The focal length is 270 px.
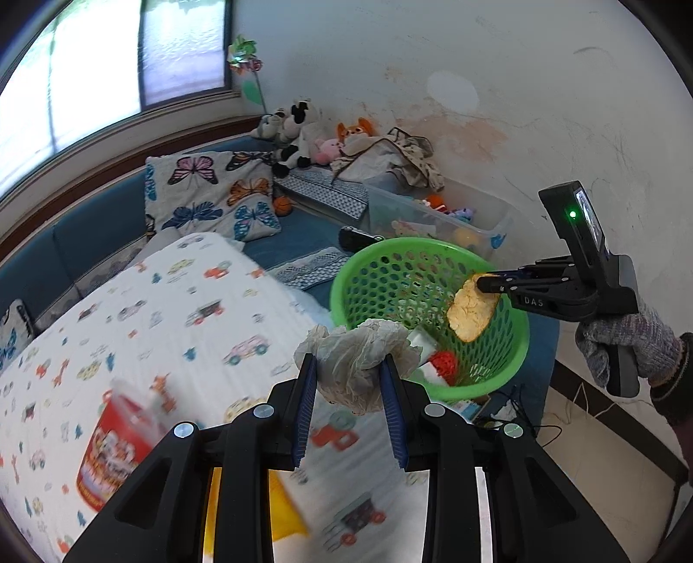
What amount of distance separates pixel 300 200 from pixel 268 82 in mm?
834

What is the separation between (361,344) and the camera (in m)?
0.123

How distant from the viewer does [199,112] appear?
4.261 ft

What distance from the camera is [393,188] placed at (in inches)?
34.24

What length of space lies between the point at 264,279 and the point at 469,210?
747 millimetres

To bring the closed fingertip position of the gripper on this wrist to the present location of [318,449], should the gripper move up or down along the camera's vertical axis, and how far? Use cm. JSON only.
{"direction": "down", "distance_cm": 9.5}

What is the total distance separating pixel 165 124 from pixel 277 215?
3.772ft

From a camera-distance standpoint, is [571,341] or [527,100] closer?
[527,100]

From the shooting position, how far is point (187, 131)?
1.135 metres

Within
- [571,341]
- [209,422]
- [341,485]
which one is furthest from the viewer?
[571,341]

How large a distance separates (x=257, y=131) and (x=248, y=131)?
0.272 m

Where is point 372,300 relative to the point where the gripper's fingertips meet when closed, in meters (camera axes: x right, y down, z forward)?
(0.046, -0.025, 0.323)

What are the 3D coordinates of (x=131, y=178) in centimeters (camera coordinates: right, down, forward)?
(-90.7, -49.4, 77.2)

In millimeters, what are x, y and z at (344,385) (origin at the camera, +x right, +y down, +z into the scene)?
(-1, 43, 122)

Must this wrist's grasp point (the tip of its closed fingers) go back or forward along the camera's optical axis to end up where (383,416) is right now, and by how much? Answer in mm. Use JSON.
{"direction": "forward", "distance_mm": 88}

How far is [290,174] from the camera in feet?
3.740

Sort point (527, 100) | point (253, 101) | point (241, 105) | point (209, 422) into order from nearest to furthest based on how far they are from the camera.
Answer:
point (209, 422) → point (527, 100) → point (253, 101) → point (241, 105)

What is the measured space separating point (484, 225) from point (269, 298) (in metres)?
0.815

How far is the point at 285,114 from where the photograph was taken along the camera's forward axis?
44.19 inches

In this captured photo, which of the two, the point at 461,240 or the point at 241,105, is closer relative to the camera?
the point at 461,240

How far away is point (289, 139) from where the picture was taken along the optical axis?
1.104m

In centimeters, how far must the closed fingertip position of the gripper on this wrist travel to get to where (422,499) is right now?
14.7

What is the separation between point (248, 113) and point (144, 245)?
119.0cm

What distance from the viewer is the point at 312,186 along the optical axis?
1067 millimetres

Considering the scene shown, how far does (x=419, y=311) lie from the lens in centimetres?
50.0

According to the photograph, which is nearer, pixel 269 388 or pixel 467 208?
pixel 269 388

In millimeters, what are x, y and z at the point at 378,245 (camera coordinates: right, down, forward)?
(49, -74, 398)
